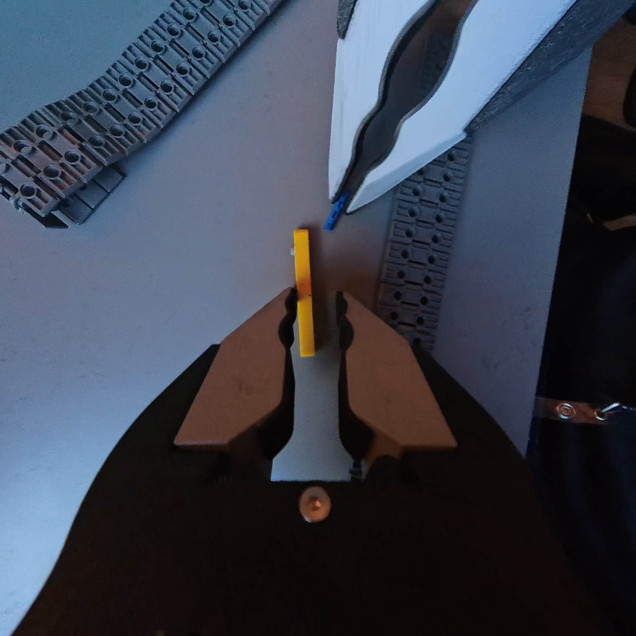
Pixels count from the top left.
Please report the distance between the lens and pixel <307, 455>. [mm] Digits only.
157
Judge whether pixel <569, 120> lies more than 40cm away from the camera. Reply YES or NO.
NO
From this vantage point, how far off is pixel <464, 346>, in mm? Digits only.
165
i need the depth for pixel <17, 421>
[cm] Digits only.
14.2
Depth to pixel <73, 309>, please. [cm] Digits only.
14.4
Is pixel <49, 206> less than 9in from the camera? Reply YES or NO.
YES
